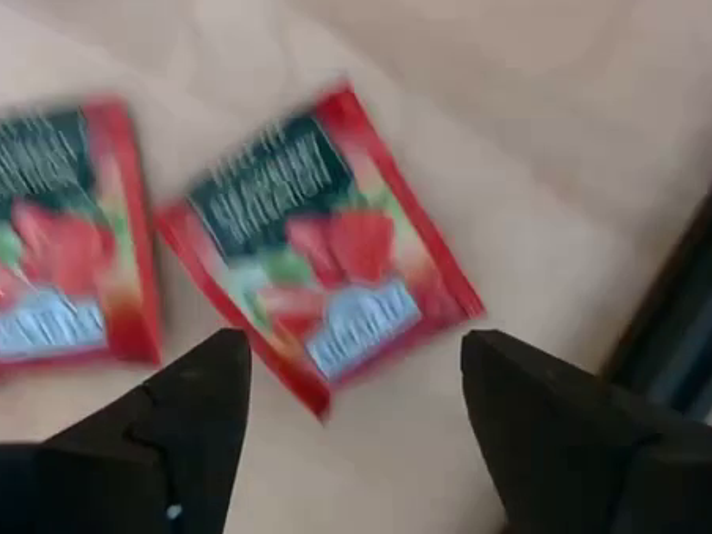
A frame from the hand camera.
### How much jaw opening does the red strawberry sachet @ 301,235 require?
It's about 6.3 cm across.

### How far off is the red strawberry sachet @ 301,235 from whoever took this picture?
Somewhere near 14.3 cm.

